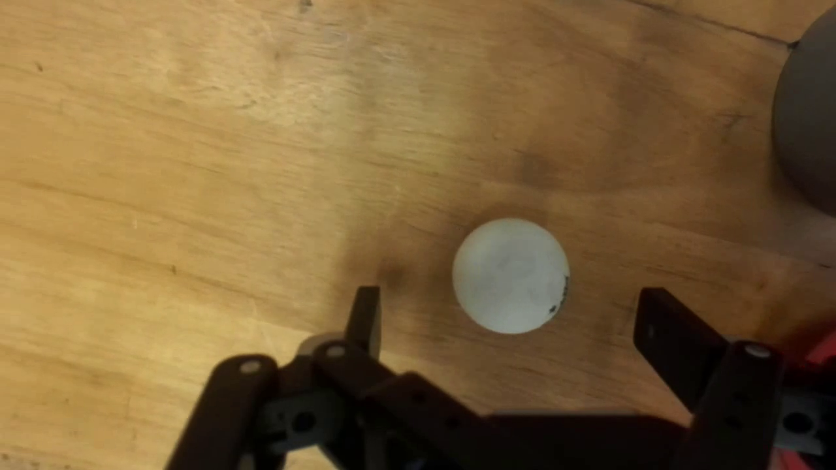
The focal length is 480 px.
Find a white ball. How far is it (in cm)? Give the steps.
Location: (509, 265)
Edges: (452, 276), (569, 276)
Apparent span = 569 − 452 = 117 px
Real span ≈ 3.9 cm
Depth = focal length × real span / apparent span = 480 × 3.9 / 117 = 16.0 cm
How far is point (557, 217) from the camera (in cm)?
18.5
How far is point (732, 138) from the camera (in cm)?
18.2
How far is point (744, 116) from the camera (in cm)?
18.1
